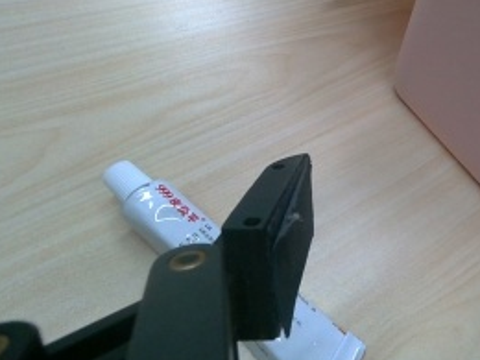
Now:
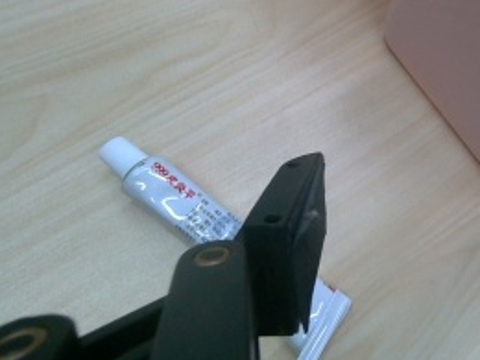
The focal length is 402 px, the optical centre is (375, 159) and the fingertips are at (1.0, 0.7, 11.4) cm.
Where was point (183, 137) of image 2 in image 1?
[193, 169]
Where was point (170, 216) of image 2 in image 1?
[169, 237]
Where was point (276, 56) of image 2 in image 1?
[288, 100]
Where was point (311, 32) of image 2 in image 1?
[323, 81]
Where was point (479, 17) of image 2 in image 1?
out of view
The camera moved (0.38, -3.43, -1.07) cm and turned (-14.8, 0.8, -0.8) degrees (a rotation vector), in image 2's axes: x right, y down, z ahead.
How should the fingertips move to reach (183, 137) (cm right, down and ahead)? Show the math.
In image 1: (193, 169)
Lens distortion: small
Without the rotation = (193, 169) rotated by (14.8, -0.8, 0.8) degrees = (181, 60)
Shift in y = 60 - 137 = -77 px
Pixels from centre = 60 - 159 = -99 px
Depth = (focal length × move down - pixels from centre × move ahead) / shift = (402 × (-3.43) - (-99) × (-1.07)) / (-77) = (-1378.86 - 105.93) / (-77) = -1484.79 / (-77) = 19.3 cm
Right of the camera = (x - centre x) × depth / focal length = (183 - 375) × 19.3 / 402 = -9.2 cm
Down from the camera = (y - centre y) × depth / focal length = (137 - 159) × 19.3 / 402 = -1.1 cm
Offset = (right, down, depth) - fingertips = (-9.2, -1.1, 19.3) - (1.0, 0.7, 11.4) = (-10.2, -1.8, 7.9) cm
Would the fingertips close on that exact spot? no
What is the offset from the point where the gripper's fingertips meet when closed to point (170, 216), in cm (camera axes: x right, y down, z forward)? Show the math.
In image 1: (169, 237)
Lens distortion: small
Without the rotation = (169, 237) rotated by (14.8, -0.8, 0.8) degrees = (165, 129)
Shift in y = 129 - 216 = -87 px
Pixels from centre = 129 - 159 = -30 px
Depth = (focal length × move down - pixels from centre × move ahead) / shift = (402 × (-3.43) - (-30) × (-1.07)) / (-87) = (-1378.86 - 32.1) / (-87) = -1410.96 / (-87) = 16.2 cm
Right of the camera = (x - centre x) × depth / focal length = (170 - 375) × 16.2 / 402 = -8.3 cm
Down from the camera = (y - centre y) × depth / focal length = (216 - 159) × 16.2 / 402 = 2.3 cm
Offset = (right, down, depth) - fingertips = (-8.3, 2.3, 16.2) - (1.0, 0.7, 11.4) = (-9.3, 1.6, 4.8) cm
Would the fingertips close on that exact spot? no
